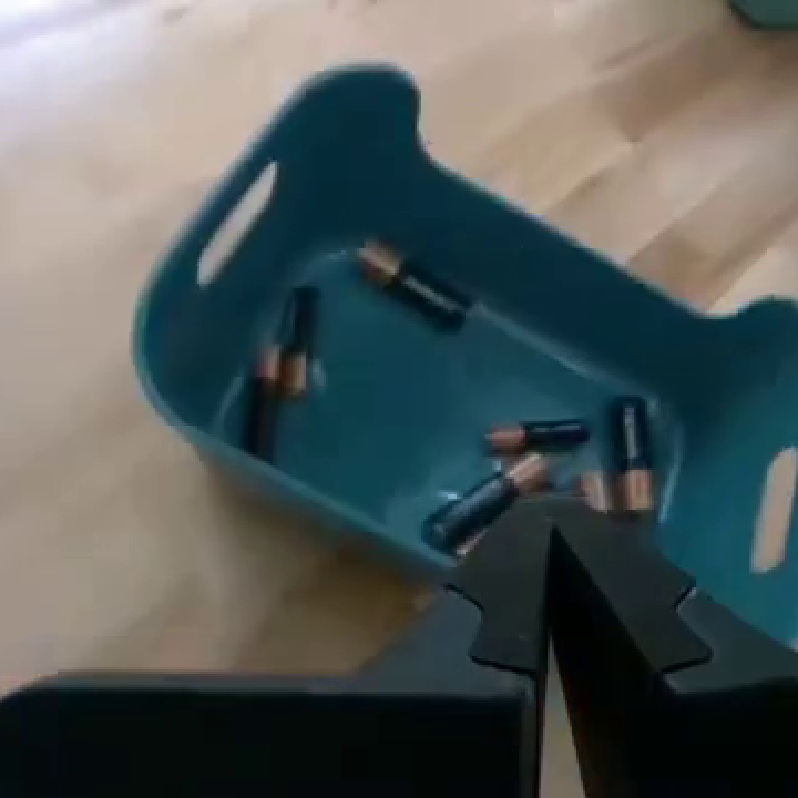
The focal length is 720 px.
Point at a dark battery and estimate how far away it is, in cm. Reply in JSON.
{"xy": [397, 275], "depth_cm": 28.9}
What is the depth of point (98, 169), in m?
0.27
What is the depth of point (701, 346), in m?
0.30
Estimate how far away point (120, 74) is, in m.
0.29
